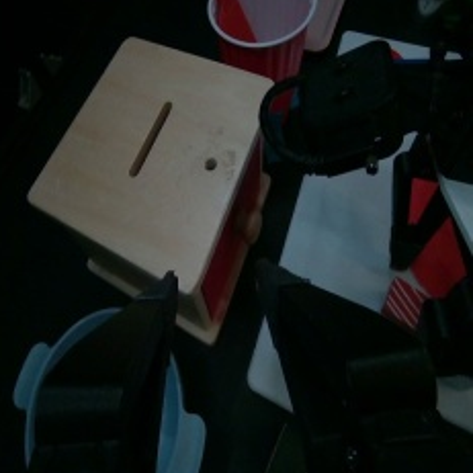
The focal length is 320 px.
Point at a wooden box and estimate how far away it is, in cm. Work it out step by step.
Pixel: (154, 160)
Opposite edges: (78, 115), (258, 224)
Size in pixels = √((258 − 78)² + (224 − 115)²) = 210 px
Physical size ≈ 16.9 cm
Depth = focal length × physical size ÷ size in pixels = 320 × 16.9 ÷ 210 = 25.8 cm
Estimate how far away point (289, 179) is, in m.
0.357
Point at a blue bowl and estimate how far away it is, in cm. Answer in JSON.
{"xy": [31, 377], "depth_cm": 25.7}
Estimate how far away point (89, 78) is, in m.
0.464
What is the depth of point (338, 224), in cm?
32.6
